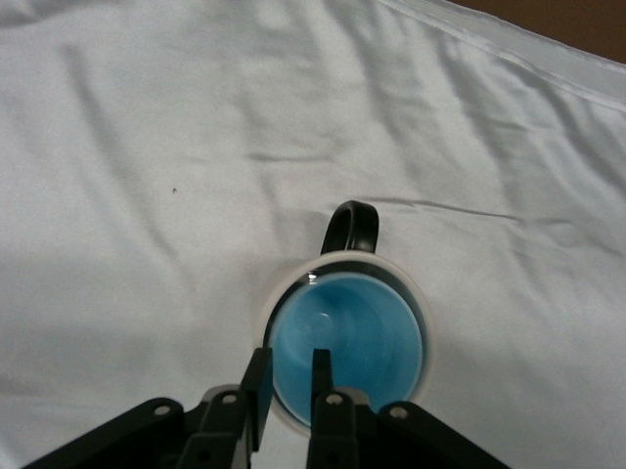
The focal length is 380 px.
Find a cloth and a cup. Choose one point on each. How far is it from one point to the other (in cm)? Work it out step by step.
Cloth: pixel (188, 139), depth ~ 25.8 cm
Cup: pixel (346, 302), depth ~ 22.8 cm
Difference in the image plane ~ 15.0 cm
Depth difference = 25.8 - 22.8 = 3.0 cm
Distance = sqrt(difference in the image plane**2 + depth difference**2) = sqrt(15.0**2 + 3.0**2) = 15.3 cm
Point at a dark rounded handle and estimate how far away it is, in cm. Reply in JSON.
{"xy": [353, 227], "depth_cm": 21.3}
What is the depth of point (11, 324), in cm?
22.9
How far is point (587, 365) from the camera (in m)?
0.316
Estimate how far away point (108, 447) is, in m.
0.094
